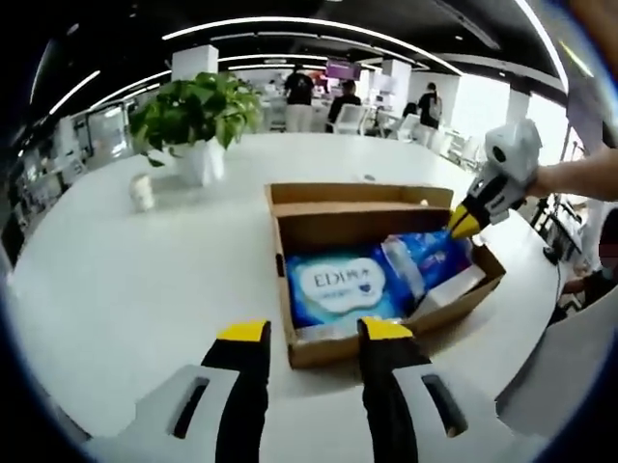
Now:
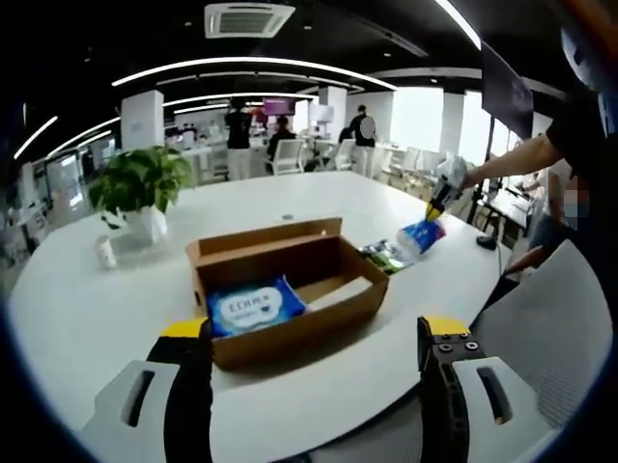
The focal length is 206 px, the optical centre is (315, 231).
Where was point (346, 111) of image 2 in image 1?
[409, 87]
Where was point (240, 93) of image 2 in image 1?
[300, 54]
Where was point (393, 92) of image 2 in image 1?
[459, 77]
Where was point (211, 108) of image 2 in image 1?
[268, 67]
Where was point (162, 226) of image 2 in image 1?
[218, 167]
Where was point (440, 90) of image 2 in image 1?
[507, 85]
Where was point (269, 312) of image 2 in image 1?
[370, 293]
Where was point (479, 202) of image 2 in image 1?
[545, 210]
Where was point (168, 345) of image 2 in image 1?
on the gripper
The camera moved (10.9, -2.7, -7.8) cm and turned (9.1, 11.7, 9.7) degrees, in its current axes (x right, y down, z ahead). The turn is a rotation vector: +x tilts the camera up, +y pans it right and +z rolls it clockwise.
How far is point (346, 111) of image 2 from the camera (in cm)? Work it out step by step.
Match in image 1: (409, 87)
Lens distortion: too large to triangulate
Depth by eye ≈ 661.2 cm
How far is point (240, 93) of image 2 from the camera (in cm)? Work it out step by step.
Match in image 1: (300, 54)
Lens distortion: too large to triangulate
Depth by eye ≈ 533.0 cm
